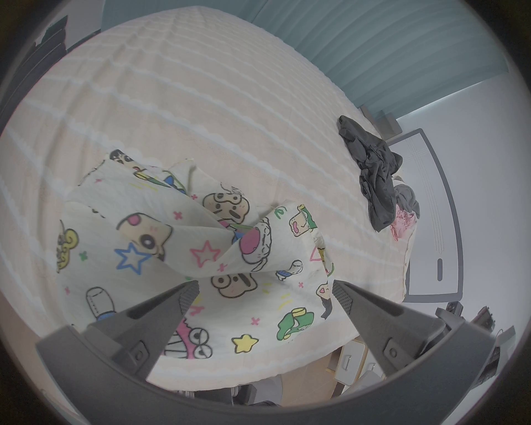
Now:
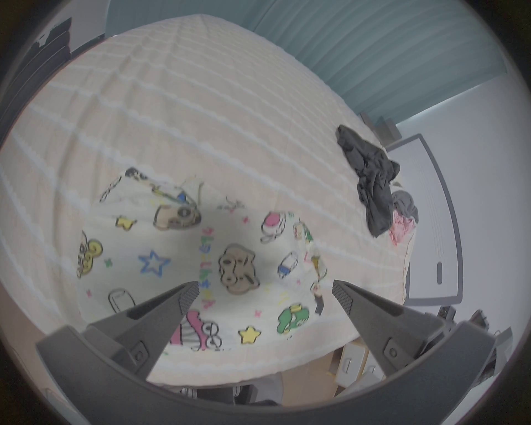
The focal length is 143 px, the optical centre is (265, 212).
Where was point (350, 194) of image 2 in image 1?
[352, 186]
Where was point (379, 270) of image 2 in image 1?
[381, 265]
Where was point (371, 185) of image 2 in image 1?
[373, 178]
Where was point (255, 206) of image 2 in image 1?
[252, 194]
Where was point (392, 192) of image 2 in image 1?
[394, 185]
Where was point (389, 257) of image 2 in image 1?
[390, 252]
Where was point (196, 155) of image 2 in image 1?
[189, 138]
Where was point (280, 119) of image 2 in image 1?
[280, 106]
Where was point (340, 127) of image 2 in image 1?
[341, 117]
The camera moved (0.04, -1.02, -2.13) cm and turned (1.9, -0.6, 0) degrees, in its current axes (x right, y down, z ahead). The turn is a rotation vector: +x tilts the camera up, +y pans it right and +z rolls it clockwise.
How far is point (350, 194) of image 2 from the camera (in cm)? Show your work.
Match in image 1: (352, 186)
Lens distortion: too large to triangulate
Depth by eye ≈ 41.6 cm
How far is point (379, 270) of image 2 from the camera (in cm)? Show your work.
Match in image 1: (381, 265)
Lens distortion: too large to triangulate
Depth by eye ≈ 44.1 cm
